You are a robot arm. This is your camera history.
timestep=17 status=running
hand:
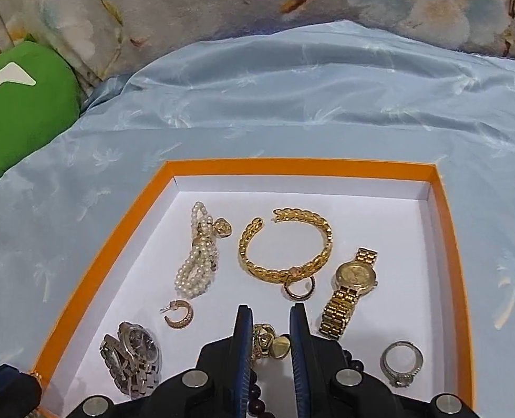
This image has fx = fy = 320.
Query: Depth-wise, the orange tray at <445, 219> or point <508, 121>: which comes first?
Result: The orange tray at <445, 219>.
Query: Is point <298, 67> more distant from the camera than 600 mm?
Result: No.
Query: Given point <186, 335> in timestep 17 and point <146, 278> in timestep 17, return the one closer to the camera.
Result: Point <186, 335> in timestep 17.
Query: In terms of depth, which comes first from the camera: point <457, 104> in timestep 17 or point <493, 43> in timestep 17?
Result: Point <457, 104> in timestep 17.
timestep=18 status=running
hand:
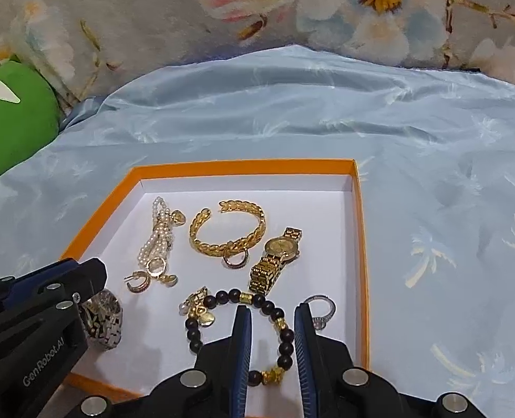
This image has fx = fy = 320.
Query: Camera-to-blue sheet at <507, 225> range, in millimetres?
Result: 200 mm.
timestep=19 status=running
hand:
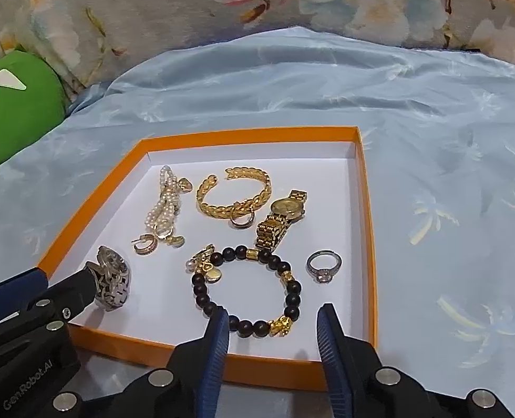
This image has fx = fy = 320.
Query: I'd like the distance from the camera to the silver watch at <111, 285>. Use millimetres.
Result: 185 mm.
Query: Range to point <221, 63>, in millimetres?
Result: 427 mm.
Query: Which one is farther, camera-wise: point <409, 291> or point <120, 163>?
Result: Point <120, 163>.
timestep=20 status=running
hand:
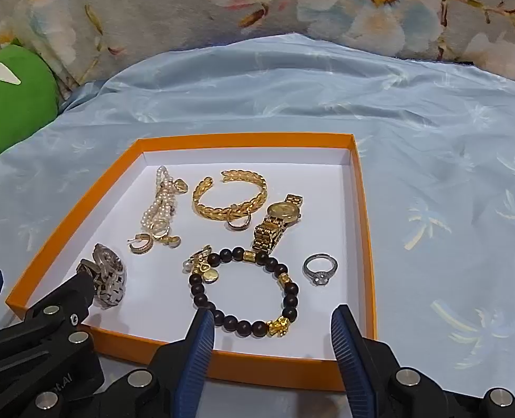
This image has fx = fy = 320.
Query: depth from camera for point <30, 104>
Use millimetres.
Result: 489 mm.
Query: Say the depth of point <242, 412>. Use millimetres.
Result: 125 mm.
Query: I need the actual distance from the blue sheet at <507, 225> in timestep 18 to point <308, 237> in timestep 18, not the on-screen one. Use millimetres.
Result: 162 mm.
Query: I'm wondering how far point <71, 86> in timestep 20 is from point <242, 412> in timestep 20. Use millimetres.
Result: 694 mm.
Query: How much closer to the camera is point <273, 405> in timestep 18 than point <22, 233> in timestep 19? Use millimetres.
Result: 136 mm.
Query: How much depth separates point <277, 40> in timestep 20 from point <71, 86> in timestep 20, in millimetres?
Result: 155 mm.
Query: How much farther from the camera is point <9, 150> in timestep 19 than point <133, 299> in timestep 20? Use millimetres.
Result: 281 mm.
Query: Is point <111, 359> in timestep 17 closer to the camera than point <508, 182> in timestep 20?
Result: Yes.
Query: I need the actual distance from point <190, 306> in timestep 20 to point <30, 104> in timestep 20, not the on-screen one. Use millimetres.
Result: 570 mm.
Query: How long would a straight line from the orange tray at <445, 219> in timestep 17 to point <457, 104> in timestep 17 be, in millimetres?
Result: 177 mm.
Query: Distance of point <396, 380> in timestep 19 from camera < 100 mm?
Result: Yes.
